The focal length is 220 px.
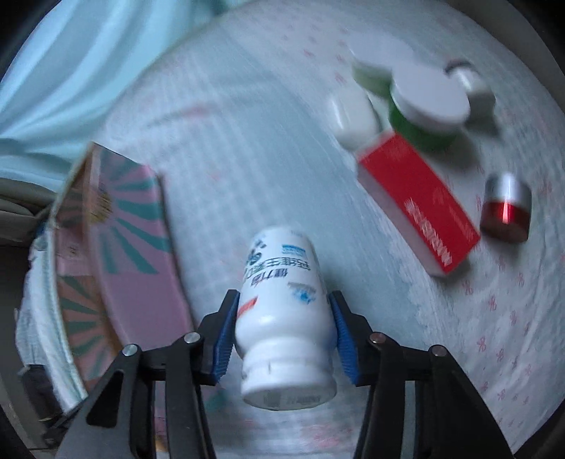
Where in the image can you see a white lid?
(423,105)

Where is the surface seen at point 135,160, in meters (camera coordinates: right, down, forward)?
(-0.233, -0.127, 0.269)

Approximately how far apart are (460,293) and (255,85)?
31.7 centimetres

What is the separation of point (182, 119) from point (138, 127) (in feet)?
0.405

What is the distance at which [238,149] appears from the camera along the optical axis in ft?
0.705

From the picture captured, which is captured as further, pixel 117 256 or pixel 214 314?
pixel 117 256

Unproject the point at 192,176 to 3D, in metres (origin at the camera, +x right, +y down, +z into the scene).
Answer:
(-0.105, -0.075, 0.230)

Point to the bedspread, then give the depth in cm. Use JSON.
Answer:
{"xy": [247, 159], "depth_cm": 21.1}

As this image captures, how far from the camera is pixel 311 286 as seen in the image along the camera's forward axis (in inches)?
3.76

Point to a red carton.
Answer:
[420, 204]

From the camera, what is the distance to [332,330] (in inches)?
3.32

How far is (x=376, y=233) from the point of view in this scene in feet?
0.560

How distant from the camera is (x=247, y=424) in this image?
0.183 metres

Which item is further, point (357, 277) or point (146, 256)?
point (146, 256)

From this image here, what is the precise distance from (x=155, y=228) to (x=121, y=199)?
2.25 inches

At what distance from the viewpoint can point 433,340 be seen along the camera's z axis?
0.471 feet

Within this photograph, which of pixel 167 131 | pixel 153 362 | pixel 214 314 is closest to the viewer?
pixel 153 362

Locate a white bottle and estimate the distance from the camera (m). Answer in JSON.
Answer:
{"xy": [282, 317], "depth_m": 0.079}

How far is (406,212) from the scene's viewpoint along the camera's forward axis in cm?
12.5

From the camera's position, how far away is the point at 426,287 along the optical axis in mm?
153

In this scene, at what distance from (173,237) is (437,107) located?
29.2cm
